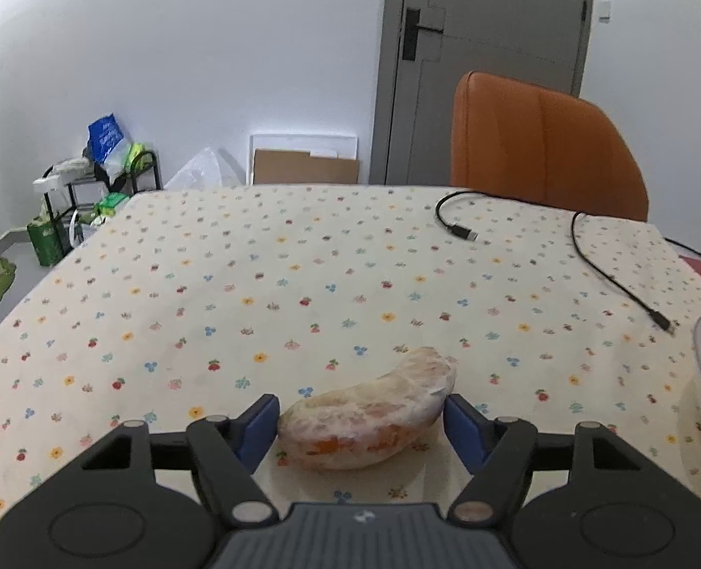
Q: Find the distance between point (x=513, y=310) and the table at pixel (x=317, y=257).
A: About 148 mm, straight-line.
Q: Which of these is closer to the viewer: the table at pixel (x=317, y=257) or point (x=585, y=475)?
A: That would be point (x=585, y=475).
Q: Compare the depth of point (x=608, y=224) and point (x=209, y=10); which is closer to the camera?
A: That's point (x=608, y=224).
Q: What's the depth to point (x=430, y=361)?
A: 159 mm.
Q: Which object lies further away from the lens, point (x=513, y=310) or point (x=319, y=77)?
A: Point (x=319, y=77) is further away.
Q: Say whether point (x=662, y=325) is located less than 200 mm from the camera that shot this.
A: no
Q: Could you work out the distance between point (x=209, y=10) and point (x=662, y=325)?
A: 1750 mm or so.
